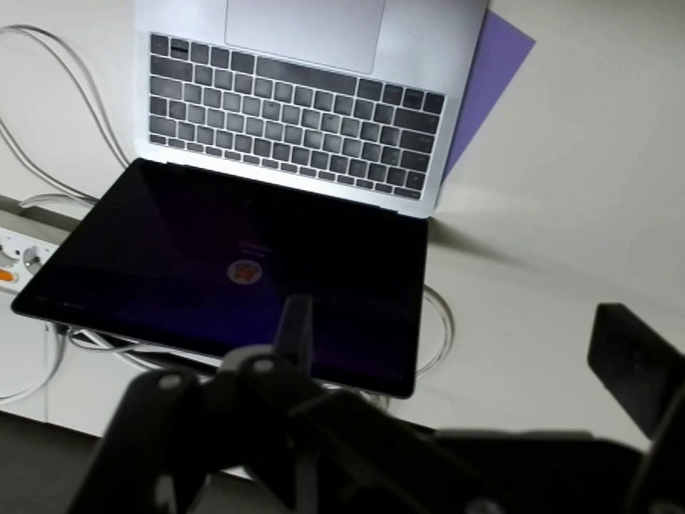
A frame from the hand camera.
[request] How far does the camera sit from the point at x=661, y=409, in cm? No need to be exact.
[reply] 12 cm
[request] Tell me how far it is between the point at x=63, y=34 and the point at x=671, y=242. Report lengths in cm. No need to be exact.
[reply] 63 cm
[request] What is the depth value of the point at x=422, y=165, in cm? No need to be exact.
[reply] 50 cm
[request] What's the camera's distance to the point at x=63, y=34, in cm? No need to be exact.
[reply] 51 cm
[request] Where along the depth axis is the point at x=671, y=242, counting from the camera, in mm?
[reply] 515 mm
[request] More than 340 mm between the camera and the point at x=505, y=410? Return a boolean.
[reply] true
